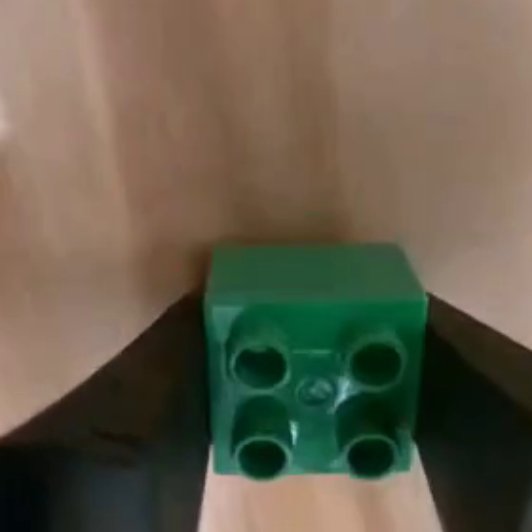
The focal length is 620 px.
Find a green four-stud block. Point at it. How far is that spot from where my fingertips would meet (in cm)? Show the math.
Where the fingertips would meet: pixel (314, 314), depth ≈ 10.9 cm
Green four-stud block: pixel (316, 306), depth ≈ 8.6 cm
Forward = object depth − fingertip depth = 8.6 − 10.9 = -2.3 cm
Right of the fingertips ≈ -0.2 cm
Down from the fingertips ≈ -0.5 cm
Straight-line distance = √(forward² + right² + down²) = √((-2.3)² + (-0.2)² + (-0.5)²) = 2.4 cm
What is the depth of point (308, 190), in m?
0.105
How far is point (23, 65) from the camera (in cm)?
9.3
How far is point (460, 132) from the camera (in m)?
0.104
